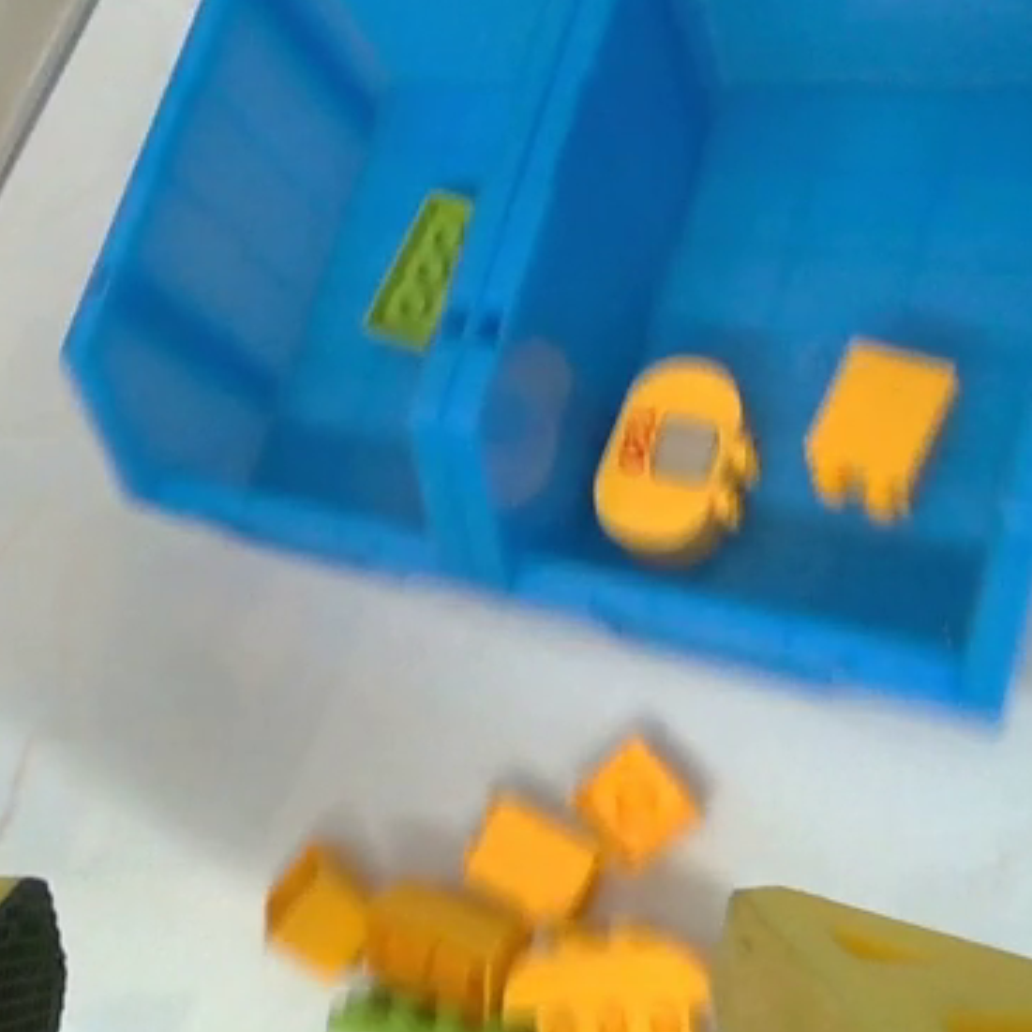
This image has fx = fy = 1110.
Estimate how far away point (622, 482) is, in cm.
36.3
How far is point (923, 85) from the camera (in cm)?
38.7
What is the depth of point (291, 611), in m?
0.448
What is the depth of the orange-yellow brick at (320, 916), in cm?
37.7
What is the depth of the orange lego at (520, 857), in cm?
35.8
